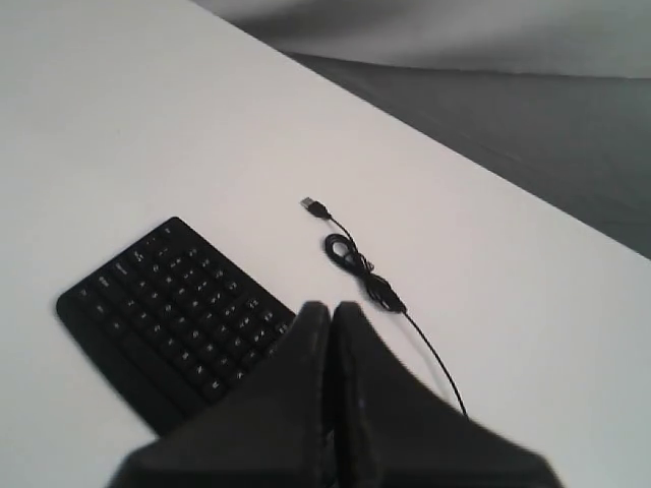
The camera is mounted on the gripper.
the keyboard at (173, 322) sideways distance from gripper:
left 13.5cm
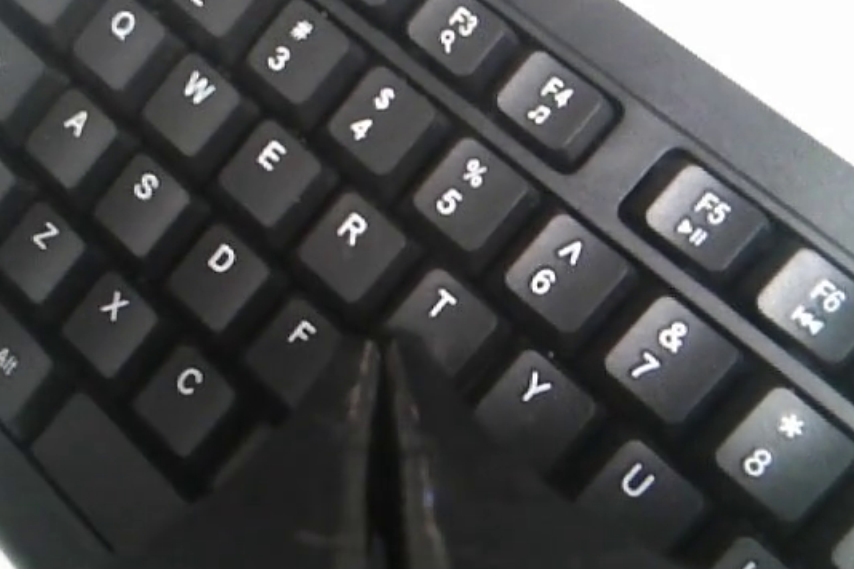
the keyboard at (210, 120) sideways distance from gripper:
left 2.9cm
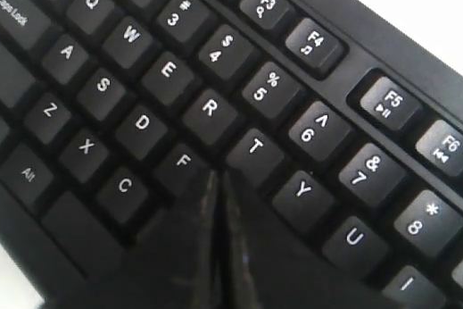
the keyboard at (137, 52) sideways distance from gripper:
left 2.7cm
